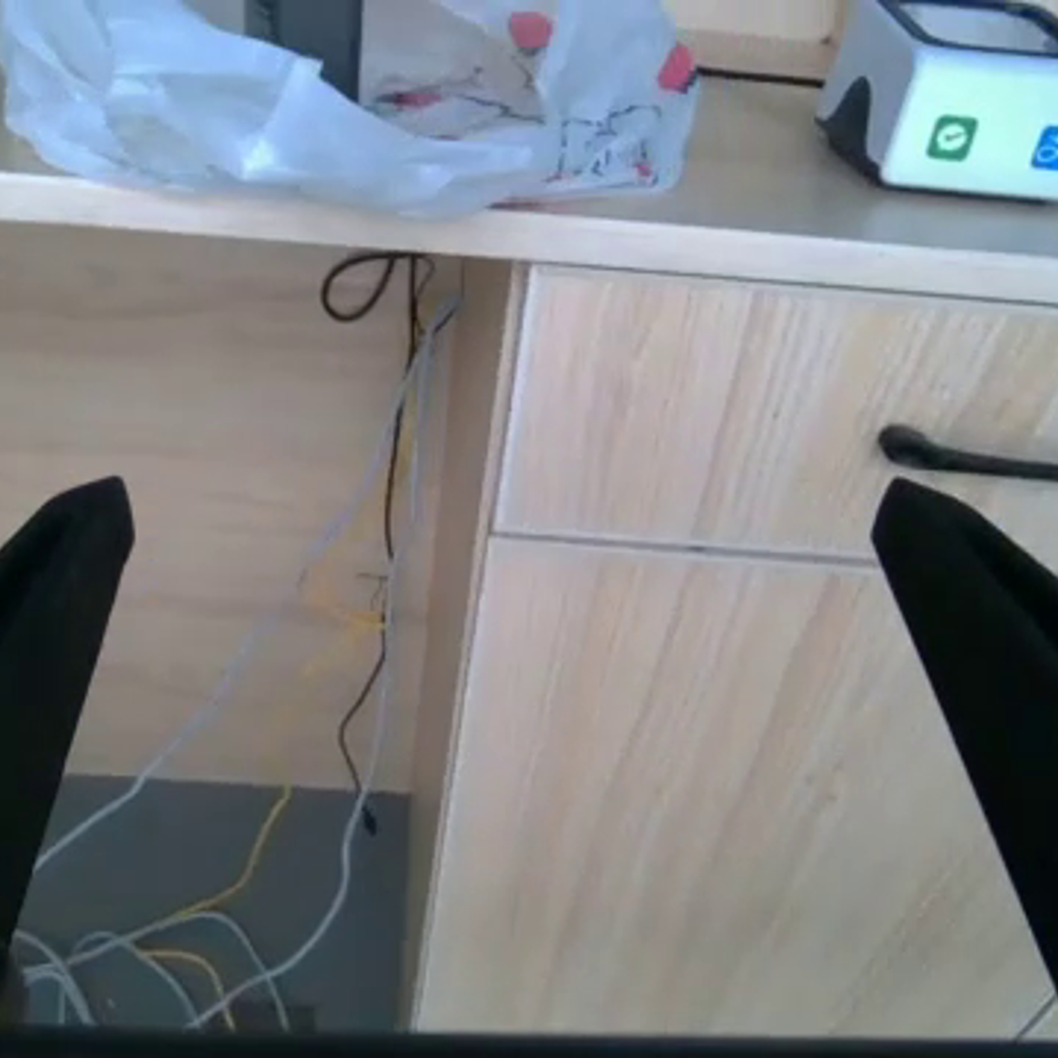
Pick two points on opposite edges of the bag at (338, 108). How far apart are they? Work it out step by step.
Actual size ≈ 29.5 cm
Edge pixels: (7, 108), (695, 108)
Size in pixels = 695 − 7 = 688 px
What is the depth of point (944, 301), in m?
0.383
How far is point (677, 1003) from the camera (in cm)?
74.1
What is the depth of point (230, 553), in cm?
104.5
